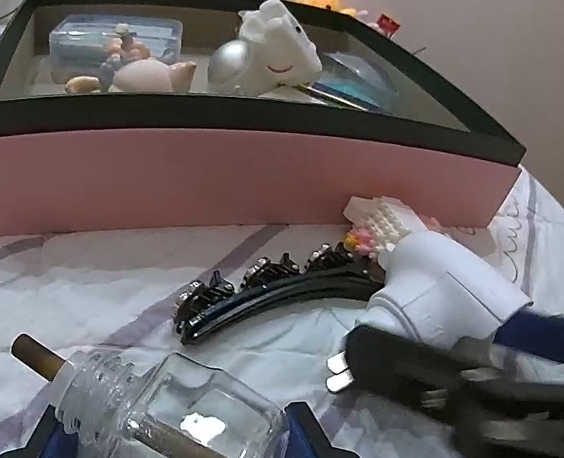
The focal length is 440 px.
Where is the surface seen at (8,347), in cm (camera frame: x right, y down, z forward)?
(-8.3, 3.5, 11.2)

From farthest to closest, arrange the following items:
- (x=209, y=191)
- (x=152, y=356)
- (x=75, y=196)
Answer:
1. (x=209, y=191)
2. (x=75, y=196)
3. (x=152, y=356)

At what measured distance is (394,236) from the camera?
0.592 feet

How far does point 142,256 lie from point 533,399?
13.7cm

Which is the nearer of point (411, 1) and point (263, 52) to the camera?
point (263, 52)

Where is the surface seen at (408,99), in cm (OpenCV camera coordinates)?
(10.1, -10.0, 32.1)

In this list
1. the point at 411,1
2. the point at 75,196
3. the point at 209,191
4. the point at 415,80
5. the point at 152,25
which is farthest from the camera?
the point at 411,1

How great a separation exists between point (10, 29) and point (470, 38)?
1.639 metres

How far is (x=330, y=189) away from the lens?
0.640 ft

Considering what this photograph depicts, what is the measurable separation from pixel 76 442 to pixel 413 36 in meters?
1.610

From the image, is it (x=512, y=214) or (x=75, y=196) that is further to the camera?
(x=512, y=214)

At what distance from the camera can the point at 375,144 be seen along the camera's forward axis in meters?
0.187

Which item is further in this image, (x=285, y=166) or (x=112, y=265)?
(x=285, y=166)

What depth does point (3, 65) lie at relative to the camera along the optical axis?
17.0 cm

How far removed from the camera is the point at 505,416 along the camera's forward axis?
7.5 centimetres

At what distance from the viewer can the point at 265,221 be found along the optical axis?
195mm

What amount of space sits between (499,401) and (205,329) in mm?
90

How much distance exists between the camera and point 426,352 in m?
0.109

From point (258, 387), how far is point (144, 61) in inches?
6.45

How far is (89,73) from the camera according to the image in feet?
0.867

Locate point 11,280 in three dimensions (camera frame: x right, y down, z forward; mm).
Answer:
(-93, 16, 131)

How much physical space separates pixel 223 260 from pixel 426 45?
5.081 ft

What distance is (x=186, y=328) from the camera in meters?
0.130
